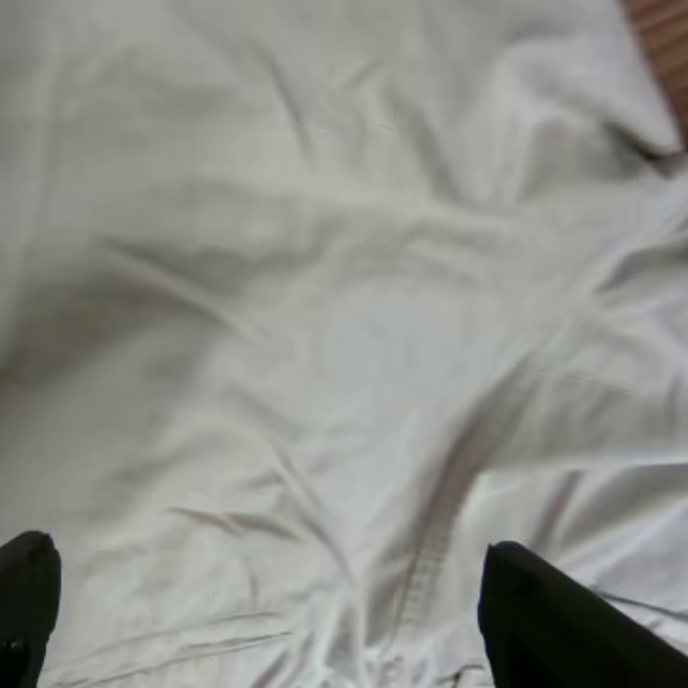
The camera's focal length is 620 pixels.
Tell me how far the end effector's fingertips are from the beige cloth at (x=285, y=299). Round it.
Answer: about 13 cm
